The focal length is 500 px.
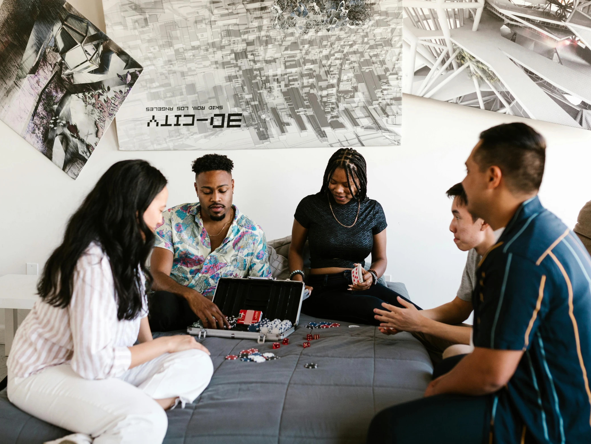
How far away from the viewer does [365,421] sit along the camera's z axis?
142 cm

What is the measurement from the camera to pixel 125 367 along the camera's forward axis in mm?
1408

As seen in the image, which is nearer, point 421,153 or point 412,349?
point 412,349

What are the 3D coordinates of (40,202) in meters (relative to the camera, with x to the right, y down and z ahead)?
(-1.67, -0.13, 3.31)

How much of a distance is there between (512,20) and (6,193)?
3240 millimetres

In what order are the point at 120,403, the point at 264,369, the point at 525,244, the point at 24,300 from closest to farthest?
the point at 525,244 → the point at 120,403 → the point at 264,369 → the point at 24,300

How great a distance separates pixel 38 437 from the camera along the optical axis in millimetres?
1404

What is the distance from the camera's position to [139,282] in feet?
5.10

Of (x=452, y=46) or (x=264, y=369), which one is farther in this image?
(x=452, y=46)

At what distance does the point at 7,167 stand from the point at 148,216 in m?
2.32

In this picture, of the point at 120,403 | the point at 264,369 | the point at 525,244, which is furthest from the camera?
the point at 264,369

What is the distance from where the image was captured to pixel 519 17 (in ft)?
8.71

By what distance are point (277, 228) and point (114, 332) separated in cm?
181

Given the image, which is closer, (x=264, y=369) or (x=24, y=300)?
(x=264, y=369)

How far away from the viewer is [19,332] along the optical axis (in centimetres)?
150

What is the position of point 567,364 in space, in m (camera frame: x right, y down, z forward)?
(0.59, 0.31, 1.08)

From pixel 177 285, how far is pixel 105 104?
4.76 feet

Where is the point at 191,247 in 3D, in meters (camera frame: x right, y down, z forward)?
(-0.52, 0.13, 2.50)

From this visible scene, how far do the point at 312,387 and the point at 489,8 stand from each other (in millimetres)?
2228

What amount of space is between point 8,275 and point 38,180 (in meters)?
0.63

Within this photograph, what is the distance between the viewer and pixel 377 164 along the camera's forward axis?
2977 millimetres

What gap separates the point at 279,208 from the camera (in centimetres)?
313

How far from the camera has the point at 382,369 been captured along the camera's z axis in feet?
5.63
